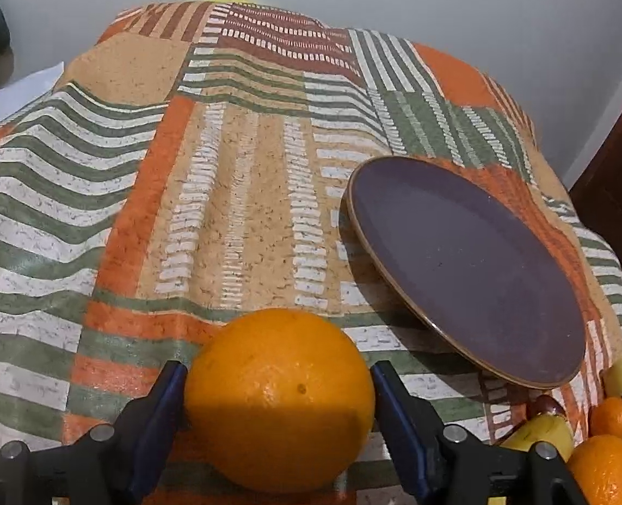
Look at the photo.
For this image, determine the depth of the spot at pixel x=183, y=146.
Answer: Approximately 194 millimetres
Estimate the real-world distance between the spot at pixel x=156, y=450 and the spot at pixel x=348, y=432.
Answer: Approximately 54 millimetres
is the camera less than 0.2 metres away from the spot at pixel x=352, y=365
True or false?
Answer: True
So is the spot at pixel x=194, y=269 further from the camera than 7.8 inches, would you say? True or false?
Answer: False
